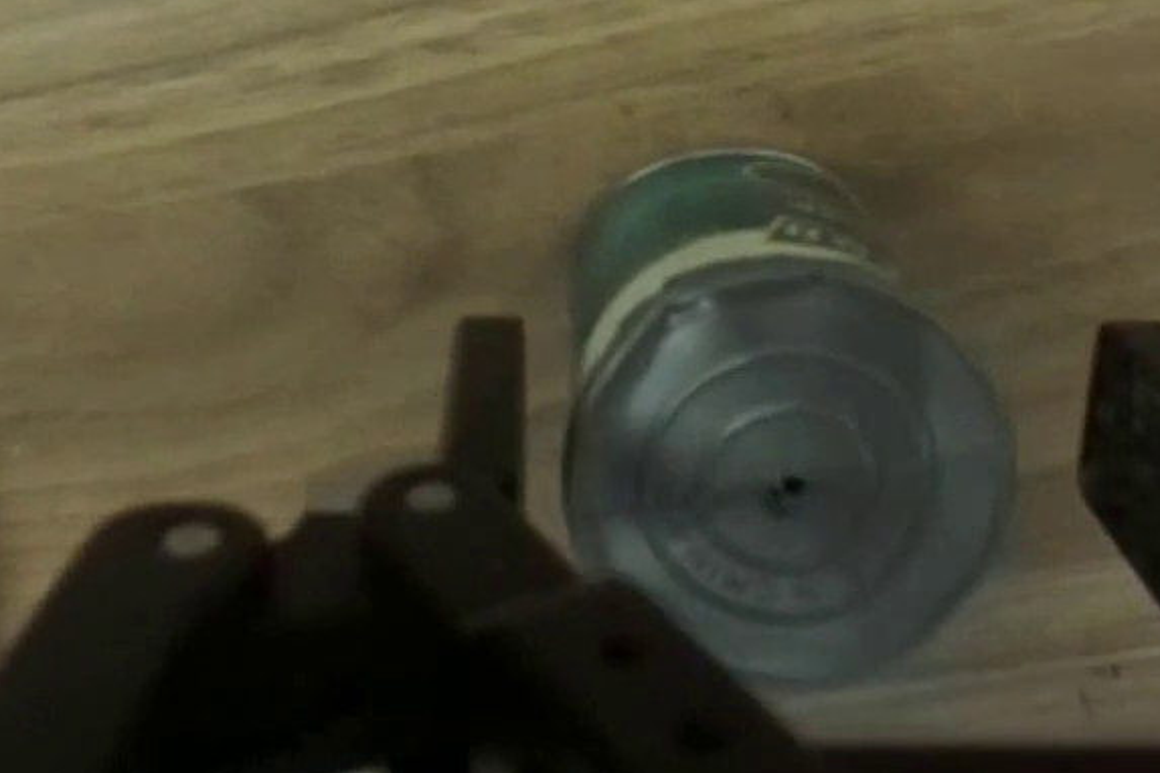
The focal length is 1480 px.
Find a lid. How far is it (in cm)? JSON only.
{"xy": [790, 442], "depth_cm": 14.7}
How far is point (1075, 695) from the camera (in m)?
0.225
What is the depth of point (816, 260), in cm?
15.0
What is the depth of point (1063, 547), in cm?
21.9
